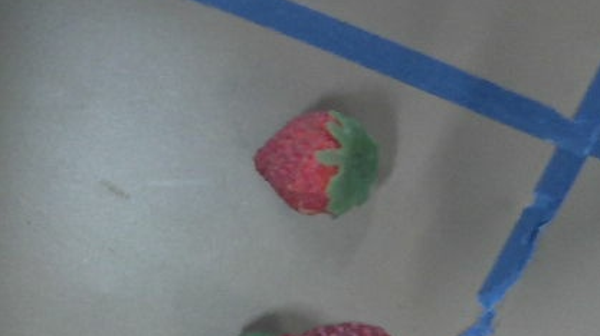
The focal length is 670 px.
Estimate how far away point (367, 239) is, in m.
0.216
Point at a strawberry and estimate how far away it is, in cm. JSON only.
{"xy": [318, 161], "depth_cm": 17.9}
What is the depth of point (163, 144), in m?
0.213
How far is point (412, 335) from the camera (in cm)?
22.5
